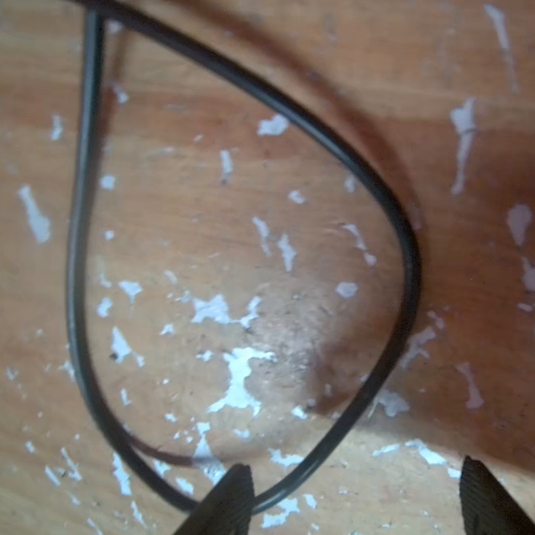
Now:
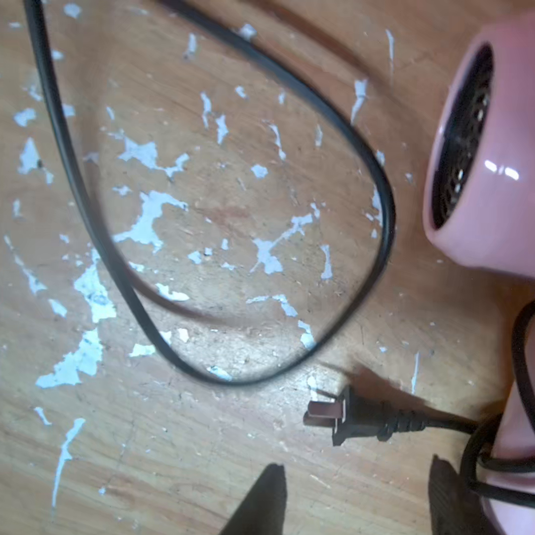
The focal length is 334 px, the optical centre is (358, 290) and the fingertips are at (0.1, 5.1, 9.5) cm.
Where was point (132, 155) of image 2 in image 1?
[203, 315]
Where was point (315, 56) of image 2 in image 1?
[382, 104]
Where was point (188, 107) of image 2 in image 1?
[243, 240]
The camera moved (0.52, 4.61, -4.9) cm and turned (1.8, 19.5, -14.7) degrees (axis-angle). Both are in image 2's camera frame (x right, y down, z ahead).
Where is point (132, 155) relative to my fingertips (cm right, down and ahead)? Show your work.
Same point in image 1: (203, 315)
Lens distortion: small, but non-square pixels can throw off triangulation
Depth ≈ 14.2 cm
Right of the camera ≈ -9.6 cm
Down from the camera ≈ -5.4 cm
Offset = (right, down, depth) - fingertips = (-9.6, -5.4, 14.2) - (0.1, 5.1, 9.5) = (-9.7, -10.5, 4.7) cm
Between the fingers? no
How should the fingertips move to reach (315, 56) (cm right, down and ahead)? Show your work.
Same point in image 1: (382, 104)
Lens distortion: small, but non-square pixels can throw off triangulation
Depth ≈ 13.9 cm
Right of the camera ≈ -1.8 cm
Down from the camera ≈ -9.1 cm
Offset = (right, down, depth) - fingertips = (-1.8, -9.1, 13.9) - (0.1, 5.1, 9.5) = (-1.9, -14.2, 4.4) cm
Between the fingers? no
